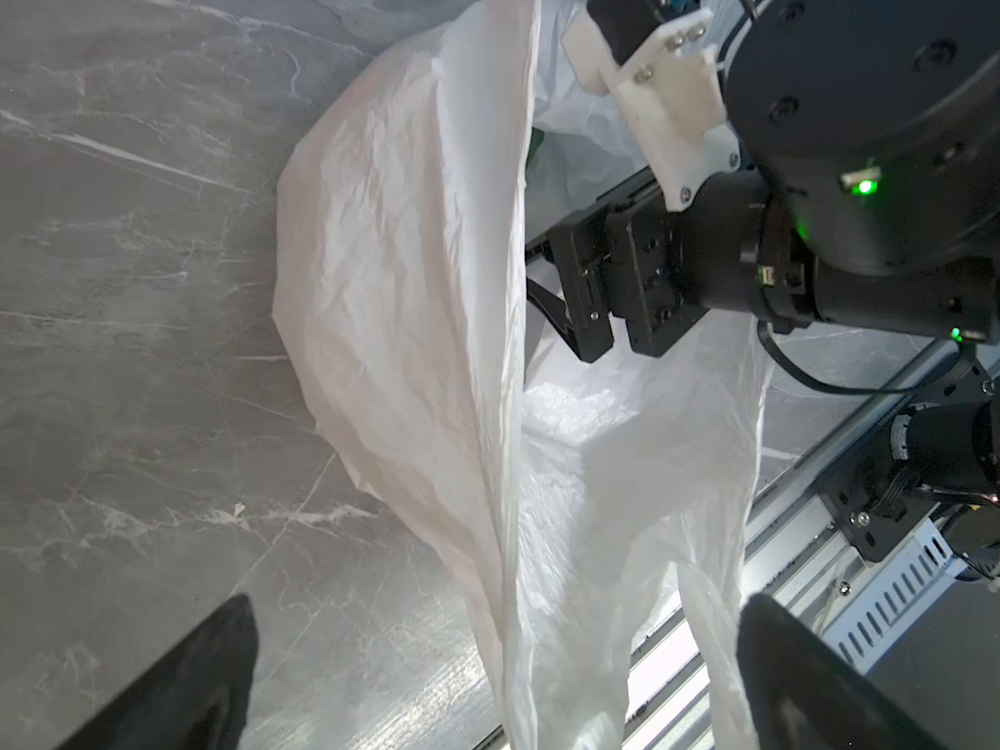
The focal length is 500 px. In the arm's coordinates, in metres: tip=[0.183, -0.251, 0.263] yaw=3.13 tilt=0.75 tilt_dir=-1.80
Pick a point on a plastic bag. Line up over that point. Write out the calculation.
Plastic bag: pixel (382, 265)
Going straight down, the gripper lands at: (428, 522)
Gap right in the image ~ -0.032 m
Gap up in the image ~ 0.105 m
Image right, in the arm's axes = (cos(yaw), sin(yaw)) = (cos(3.13), sin(3.13)) = (-1.000, 0.012)
Image up, in the arm's axes = (-sin(yaw), cos(yaw)) = (-0.012, -1.000)
Move = gap right * image right + gap up * image up = -0.032 * (-1.000, 0.012) + 0.105 * (-0.012, -1.000) = (0.031, -0.105) m
Target = tip + move = (0.183, -0.251) + (0.031, -0.105) = (0.214, -0.356) m
Length of the move = sqrt(0.031**2 + (-0.105)**2) = 0.109 m
Lined up before the move (within 0.02 m)? 0.109 >= 0.02, so no
